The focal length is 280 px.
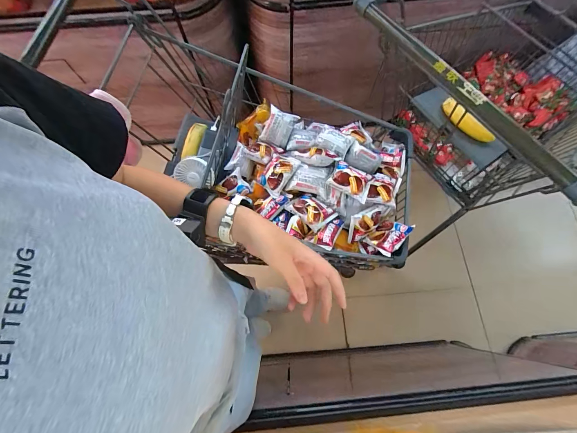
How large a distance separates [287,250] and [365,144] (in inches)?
19.78

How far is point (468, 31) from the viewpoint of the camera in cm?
101.6

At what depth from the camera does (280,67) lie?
44.46 inches

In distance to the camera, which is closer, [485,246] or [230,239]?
[230,239]

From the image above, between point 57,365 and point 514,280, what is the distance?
5.456ft

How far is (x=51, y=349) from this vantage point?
15.9 cm

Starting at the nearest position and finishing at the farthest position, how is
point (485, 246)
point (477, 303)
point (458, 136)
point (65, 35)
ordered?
point (458, 136), point (65, 35), point (477, 303), point (485, 246)

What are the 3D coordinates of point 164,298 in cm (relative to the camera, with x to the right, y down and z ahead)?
(-10.2, 6.8, 23.5)

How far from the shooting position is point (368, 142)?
0.748m

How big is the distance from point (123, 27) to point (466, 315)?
1.691 meters

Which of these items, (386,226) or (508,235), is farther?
(508,235)

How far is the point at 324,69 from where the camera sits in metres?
1.212

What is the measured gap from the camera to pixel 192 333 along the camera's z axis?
25.7cm

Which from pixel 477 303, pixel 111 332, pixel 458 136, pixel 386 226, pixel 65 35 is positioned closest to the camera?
pixel 111 332

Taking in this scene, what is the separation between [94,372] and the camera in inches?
6.73

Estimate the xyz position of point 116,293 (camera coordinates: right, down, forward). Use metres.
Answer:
(-0.121, 0.054, 0.200)

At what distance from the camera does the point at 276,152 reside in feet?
2.351

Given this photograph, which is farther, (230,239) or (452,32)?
(452,32)

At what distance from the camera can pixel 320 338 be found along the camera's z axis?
124.9 centimetres

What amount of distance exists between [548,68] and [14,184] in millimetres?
1499

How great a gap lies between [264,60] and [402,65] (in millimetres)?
540

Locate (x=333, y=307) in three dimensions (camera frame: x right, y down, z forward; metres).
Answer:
(0.211, 0.424, 1.329)

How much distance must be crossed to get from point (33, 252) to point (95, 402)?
0.310ft
